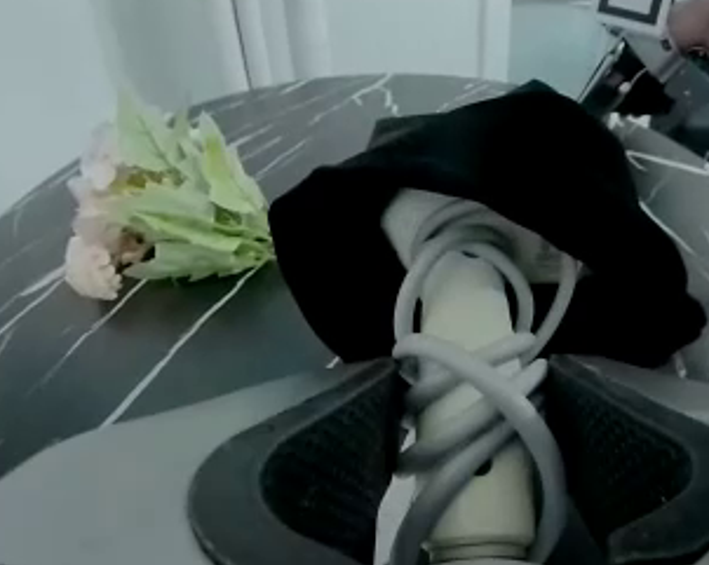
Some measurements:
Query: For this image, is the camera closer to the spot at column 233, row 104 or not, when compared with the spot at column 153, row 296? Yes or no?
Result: no
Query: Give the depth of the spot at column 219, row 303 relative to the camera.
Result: 9.2 inches
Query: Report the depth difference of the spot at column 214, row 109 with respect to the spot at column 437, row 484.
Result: 16.7 inches
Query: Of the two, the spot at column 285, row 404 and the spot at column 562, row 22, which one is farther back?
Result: the spot at column 562, row 22
